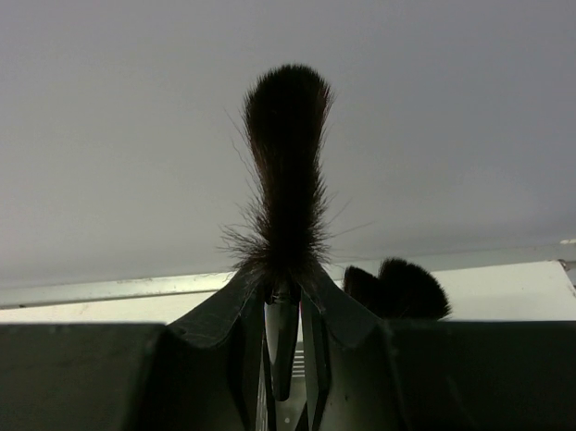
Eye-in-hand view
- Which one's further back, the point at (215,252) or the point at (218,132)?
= point at (215,252)
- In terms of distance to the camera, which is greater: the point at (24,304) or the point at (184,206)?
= point at (24,304)
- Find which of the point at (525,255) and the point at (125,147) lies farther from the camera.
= point at (525,255)
